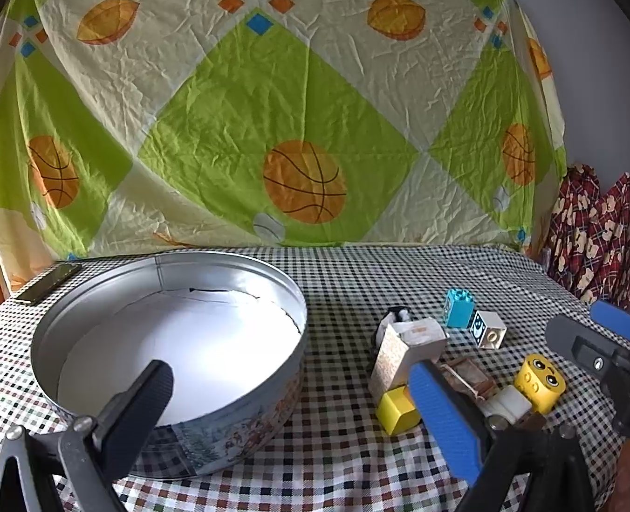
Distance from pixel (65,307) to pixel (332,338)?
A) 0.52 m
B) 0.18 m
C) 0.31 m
C) 0.31 m
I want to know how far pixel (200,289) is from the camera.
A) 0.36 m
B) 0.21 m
A) 0.36 m
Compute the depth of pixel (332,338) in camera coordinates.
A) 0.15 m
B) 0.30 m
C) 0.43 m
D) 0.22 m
B) 0.30 m
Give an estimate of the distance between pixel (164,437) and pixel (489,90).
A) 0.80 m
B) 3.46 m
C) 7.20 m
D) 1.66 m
A) 0.80 m
